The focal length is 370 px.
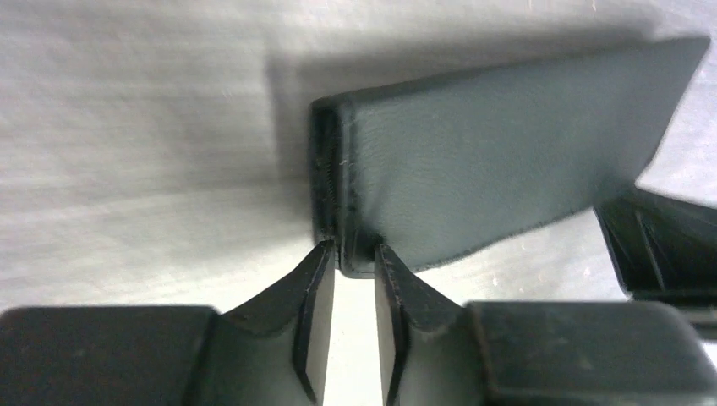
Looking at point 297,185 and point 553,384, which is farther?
point 297,185

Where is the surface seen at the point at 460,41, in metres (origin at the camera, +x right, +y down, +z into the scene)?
(0.040, -0.064, 0.144)

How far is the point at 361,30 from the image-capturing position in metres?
0.122

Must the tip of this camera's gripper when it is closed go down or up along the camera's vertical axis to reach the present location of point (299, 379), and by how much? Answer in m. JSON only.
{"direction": "down", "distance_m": 0.022}

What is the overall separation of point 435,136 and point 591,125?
0.354 feet

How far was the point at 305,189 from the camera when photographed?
0.473 ft

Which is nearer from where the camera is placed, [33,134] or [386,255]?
[33,134]

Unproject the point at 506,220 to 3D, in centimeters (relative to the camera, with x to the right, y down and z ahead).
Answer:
(8.1, 0.9, 20.0)

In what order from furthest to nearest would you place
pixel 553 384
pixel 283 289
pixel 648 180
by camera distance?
1. pixel 648 180
2. pixel 283 289
3. pixel 553 384

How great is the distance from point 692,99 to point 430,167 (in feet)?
0.874

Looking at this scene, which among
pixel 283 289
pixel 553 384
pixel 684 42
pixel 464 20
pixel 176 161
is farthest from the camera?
pixel 684 42

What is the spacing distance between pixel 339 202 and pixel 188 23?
0.073 m

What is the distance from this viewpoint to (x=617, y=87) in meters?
0.189

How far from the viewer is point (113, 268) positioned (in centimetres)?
12.2

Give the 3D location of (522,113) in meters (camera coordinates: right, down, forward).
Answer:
(0.074, -0.041, 0.165)

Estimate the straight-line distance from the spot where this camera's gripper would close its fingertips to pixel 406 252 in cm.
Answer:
3.2

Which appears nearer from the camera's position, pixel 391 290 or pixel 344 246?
pixel 391 290

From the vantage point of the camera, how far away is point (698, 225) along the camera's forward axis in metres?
0.202

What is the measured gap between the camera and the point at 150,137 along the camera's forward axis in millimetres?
107

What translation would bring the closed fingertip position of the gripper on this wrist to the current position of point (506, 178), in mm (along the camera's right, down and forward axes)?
(77, -31, 32)

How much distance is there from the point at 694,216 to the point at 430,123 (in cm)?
18.1

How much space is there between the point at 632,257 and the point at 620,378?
0.856 ft

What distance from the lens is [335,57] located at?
0.122m

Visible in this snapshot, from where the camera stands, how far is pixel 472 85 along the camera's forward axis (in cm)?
14.3

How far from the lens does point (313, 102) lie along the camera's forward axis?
12.7 cm

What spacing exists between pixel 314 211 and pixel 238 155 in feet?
0.130

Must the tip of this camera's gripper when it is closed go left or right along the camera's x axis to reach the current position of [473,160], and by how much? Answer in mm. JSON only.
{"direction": "right", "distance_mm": 54}
